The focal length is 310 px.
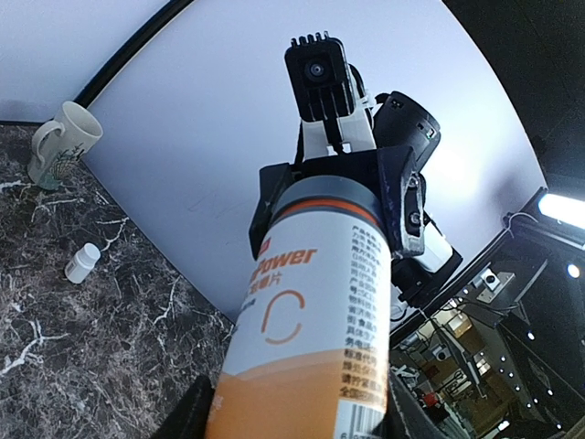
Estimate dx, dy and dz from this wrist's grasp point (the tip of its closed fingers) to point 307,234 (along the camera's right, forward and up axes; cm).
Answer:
(0.5, 1.0, 5.0)

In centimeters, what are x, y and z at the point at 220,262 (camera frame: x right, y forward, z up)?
(-15.5, 74.8, -9.9)

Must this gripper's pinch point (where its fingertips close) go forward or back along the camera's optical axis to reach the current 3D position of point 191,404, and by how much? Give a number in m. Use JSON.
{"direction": "back", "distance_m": 0.018}

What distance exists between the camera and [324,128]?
196 millimetres

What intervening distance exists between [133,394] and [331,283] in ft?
1.270

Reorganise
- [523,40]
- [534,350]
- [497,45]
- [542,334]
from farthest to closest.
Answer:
[534,350]
[542,334]
[497,45]
[523,40]

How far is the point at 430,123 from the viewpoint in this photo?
0.798 ft

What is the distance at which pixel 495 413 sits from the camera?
3.411 metres

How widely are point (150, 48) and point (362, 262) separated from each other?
0.771m

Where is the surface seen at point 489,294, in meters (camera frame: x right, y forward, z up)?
(0.580, 0.742, -0.209)

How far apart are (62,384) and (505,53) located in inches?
135.63

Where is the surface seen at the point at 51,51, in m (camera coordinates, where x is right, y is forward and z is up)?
(-0.443, 0.420, 0.322)

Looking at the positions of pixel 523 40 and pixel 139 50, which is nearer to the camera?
pixel 139 50

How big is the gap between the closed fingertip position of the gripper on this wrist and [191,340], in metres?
0.500

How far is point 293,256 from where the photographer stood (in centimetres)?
9.7

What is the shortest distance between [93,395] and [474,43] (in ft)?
3.447

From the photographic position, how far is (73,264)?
36.9cm

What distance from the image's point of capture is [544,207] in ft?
1.917

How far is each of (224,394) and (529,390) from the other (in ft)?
20.601

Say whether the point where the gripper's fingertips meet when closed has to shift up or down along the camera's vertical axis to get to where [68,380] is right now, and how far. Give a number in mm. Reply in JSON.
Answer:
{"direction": "down", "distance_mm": 127}

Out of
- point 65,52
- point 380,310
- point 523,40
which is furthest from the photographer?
point 523,40

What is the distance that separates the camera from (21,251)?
0.323 m

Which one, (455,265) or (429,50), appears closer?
(455,265)

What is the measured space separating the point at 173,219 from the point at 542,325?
5638mm

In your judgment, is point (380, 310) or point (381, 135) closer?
point (380, 310)

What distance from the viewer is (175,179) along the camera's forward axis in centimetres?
70.0

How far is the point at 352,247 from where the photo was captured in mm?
99
